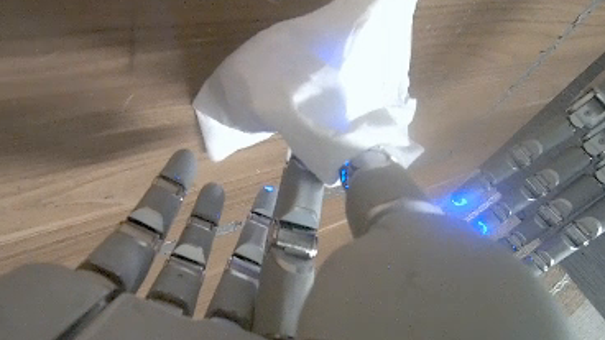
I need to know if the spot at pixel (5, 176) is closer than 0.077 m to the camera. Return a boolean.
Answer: False
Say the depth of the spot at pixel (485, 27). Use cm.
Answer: Looks like 38.7 cm.
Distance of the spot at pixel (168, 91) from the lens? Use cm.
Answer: That's 20.5 cm.
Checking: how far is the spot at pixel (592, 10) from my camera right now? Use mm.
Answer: It's about 534 mm away.
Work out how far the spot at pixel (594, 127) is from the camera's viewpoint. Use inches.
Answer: It's 11.8 in away.
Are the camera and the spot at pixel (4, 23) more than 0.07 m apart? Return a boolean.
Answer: True
